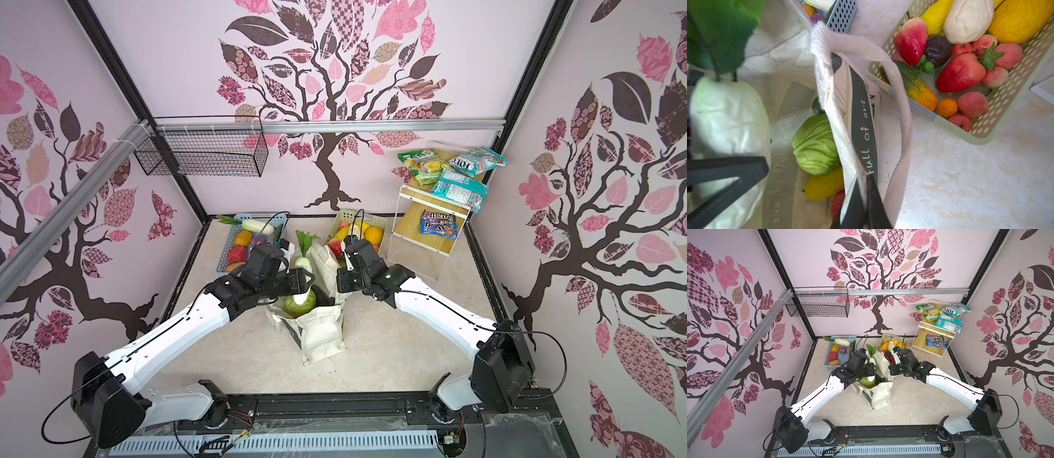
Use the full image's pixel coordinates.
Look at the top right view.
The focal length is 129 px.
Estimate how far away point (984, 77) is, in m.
0.223
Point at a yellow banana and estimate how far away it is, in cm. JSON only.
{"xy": [824, 186], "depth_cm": 23.3}
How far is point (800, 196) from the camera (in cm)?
24.2
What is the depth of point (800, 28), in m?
0.096
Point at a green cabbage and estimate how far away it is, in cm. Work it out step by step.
Pixel: (815, 146)
Endpoints: (806, 120), (822, 174)
Size in the image = sqrt((822 - 806)^2 + (174 - 120)^2) = 56 px
Real size ≈ 9.1 cm
Depth = focal length * real size / size in the image = 129 * 9.1 / 56 = 21.0 cm
